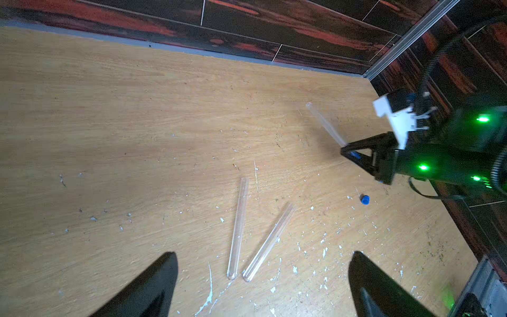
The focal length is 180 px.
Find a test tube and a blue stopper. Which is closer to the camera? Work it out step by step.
Test tube: pixel (259, 258), depth ~ 29.1 cm
Blue stopper: pixel (365, 198), depth ~ 44.3 cm
Depths: 29.1 < 44.3
Answer: test tube
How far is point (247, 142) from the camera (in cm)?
37.1
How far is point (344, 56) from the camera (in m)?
0.627
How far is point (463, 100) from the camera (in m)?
0.569
